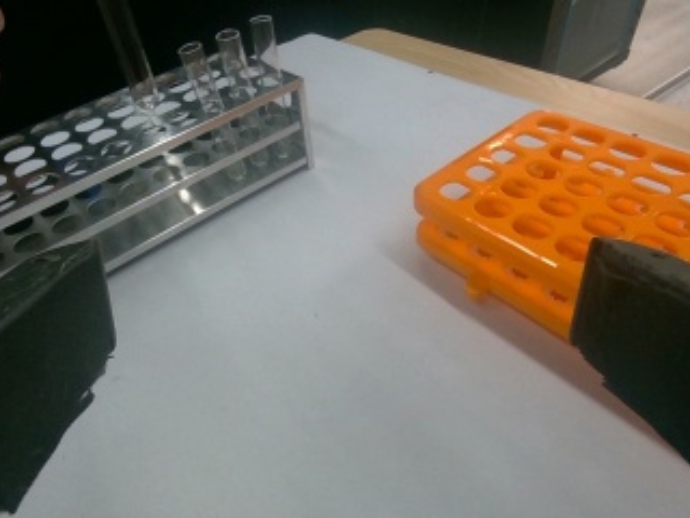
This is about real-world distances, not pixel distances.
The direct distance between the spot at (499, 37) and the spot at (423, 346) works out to 140.2 cm.
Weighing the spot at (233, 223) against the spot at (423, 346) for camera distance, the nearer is the spot at (423, 346).
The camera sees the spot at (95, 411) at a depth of 22.7 cm.
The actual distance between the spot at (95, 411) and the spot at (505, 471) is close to 19.5 cm.
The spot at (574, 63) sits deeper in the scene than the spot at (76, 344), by 154.2 cm.
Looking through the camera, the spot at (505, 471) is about 19.8 cm away.
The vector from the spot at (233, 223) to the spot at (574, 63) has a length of 165.7 cm.
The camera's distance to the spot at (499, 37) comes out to 139.7 cm.
